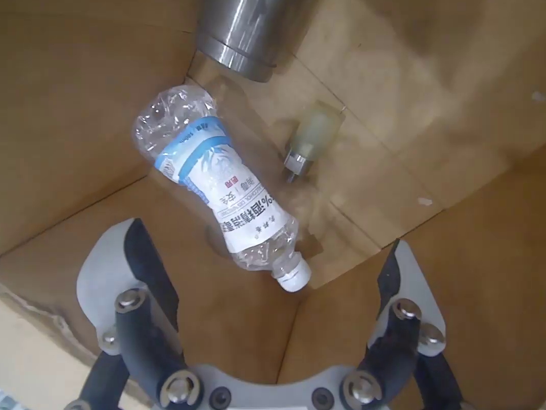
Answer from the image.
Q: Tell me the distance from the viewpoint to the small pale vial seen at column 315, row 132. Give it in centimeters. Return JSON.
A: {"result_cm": 17.9}
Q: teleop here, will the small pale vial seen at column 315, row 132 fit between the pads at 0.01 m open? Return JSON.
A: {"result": false}
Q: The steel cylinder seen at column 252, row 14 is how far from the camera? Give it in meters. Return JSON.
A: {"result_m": 0.120}
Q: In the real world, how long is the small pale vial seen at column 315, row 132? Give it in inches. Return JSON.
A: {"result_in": 2.5}
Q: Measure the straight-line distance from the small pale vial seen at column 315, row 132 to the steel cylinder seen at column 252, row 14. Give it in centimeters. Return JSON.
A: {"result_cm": 8.2}
